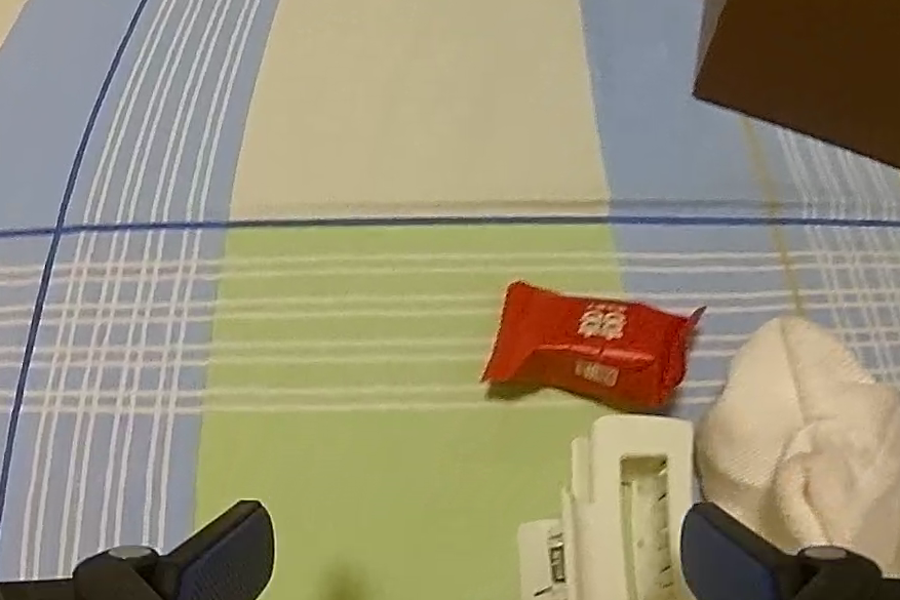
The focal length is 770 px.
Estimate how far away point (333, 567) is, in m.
0.220
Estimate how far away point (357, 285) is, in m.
0.267
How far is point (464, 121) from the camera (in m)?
0.305
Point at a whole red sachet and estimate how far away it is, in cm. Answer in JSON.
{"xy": [587, 346], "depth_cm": 23.3}
